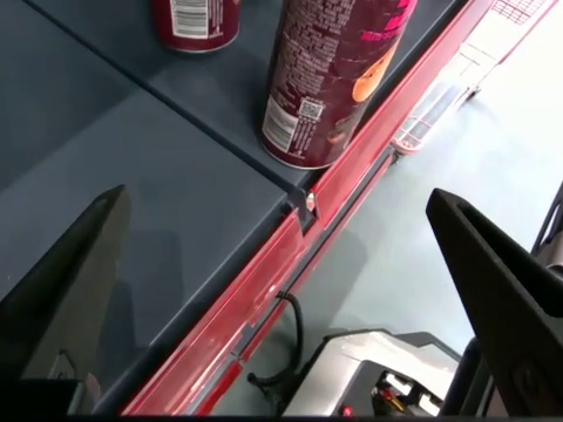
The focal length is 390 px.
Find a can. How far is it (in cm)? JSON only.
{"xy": [338, 40], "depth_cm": 18.6}
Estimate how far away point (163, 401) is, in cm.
21.3
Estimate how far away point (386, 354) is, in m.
0.920
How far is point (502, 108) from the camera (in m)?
1.588
